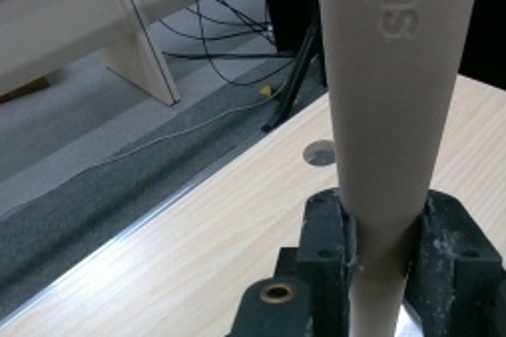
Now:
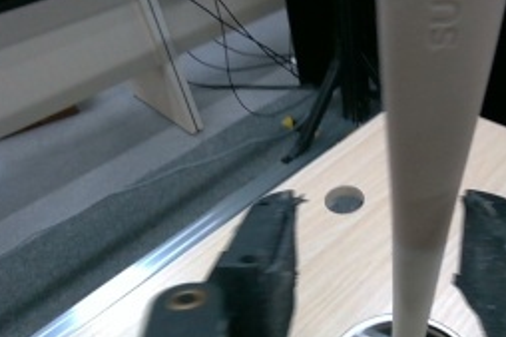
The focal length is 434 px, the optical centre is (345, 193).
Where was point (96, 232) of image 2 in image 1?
[76, 205]
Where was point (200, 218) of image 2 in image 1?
[181, 188]
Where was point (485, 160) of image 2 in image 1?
[458, 111]
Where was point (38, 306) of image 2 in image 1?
[21, 280]
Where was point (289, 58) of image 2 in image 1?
[266, 26]
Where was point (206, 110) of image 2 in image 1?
[182, 81]
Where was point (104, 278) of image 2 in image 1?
[87, 250]
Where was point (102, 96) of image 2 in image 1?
[73, 68]
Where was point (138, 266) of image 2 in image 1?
[120, 237]
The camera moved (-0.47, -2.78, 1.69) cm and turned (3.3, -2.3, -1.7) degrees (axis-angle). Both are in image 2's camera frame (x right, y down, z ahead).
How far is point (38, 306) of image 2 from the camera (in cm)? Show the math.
Same point in image 1: (21, 280)
Lens distortion: small
With the camera's turn undone = (21, 280) rotated by (-3.3, 2.3, 1.7) degrees = (41, 294)
Shift in y = 294 − 306 = -12 px
Pixels from centre = 294 − 193 = 101 px
Depth = (focal length × move down − pixels from centre × move ahead) / shift = (434 × (-2.78) − 101 × 1.69) / (-12) = (-1206.52 − 170.69) / (-12) = -1377.21 / (-12) = 114.8 cm
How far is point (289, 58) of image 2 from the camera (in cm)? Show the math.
Same point in image 1: (266, 26)
Lens distortion: small
With the camera's turn undone = (266, 26) rotated by (-3.3, 2.3, 1.7) degrees = (290, 53)
Shift in y = 53 − 58 = -5 px, too small to triangulate
Depth ≈ 193.1 cm
